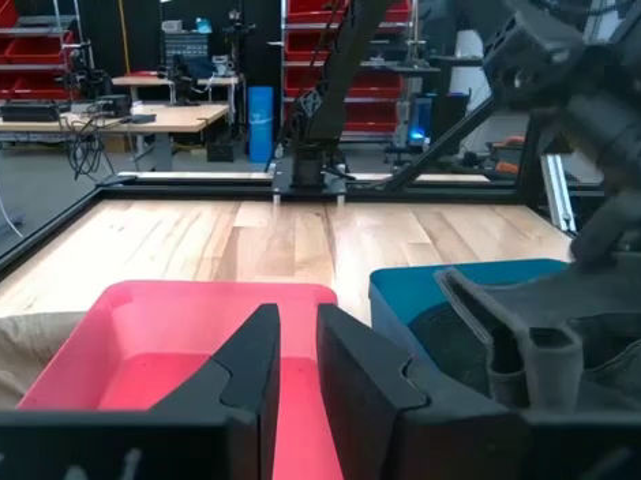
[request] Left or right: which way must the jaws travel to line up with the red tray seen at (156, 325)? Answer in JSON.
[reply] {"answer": "left"}
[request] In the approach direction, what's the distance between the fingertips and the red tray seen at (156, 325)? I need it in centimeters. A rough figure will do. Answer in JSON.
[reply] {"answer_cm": 23}
